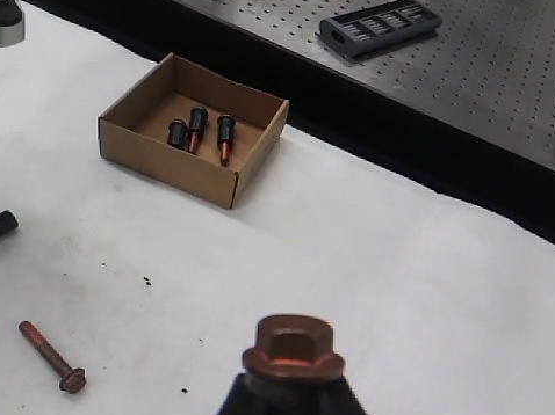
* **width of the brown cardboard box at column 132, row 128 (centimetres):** 15.5
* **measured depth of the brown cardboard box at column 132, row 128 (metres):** 0.605
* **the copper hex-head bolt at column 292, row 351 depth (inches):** 4.0
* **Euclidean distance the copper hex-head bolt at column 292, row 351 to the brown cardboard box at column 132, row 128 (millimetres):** 548
